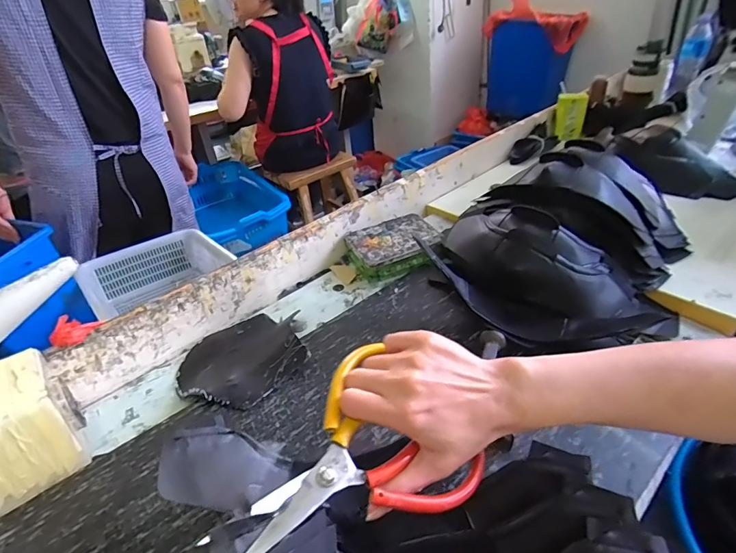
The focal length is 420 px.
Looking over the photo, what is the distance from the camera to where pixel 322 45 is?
5.757 feet

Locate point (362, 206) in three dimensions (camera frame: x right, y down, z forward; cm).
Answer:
(-0.9, -13.0, 77.4)

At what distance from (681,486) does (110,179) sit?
1.435m

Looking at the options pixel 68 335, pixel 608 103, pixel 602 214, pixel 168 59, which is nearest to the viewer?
pixel 68 335

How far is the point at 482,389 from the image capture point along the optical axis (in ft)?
0.965

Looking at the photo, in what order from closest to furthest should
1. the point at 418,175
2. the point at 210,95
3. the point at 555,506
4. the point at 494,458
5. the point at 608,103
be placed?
the point at 555,506, the point at 494,458, the point at 418,175, the point at 608,103, the point at 210,95

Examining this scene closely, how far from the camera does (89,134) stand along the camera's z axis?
1023mm

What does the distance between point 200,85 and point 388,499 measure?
7.221 ft

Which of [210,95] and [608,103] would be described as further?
[210,95]

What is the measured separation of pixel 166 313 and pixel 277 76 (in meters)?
1.329

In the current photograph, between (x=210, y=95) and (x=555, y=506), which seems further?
(x=210, y=95)

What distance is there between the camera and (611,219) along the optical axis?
1.982 ft

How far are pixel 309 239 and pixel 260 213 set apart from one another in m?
1.052

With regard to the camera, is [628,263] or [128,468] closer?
[128,468]

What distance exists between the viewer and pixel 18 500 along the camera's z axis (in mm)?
427

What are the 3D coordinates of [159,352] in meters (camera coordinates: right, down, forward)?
(-0.297, 0.109, 0.595)

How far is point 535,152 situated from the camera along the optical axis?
1108mm

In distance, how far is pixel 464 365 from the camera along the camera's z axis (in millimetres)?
303

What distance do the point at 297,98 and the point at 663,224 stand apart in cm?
144.6

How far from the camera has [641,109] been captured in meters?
1.439

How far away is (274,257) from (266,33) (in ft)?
4.213

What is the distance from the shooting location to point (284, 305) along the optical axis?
684 mm

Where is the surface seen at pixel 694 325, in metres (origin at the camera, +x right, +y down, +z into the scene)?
(0.464, 0.069, 0.594)
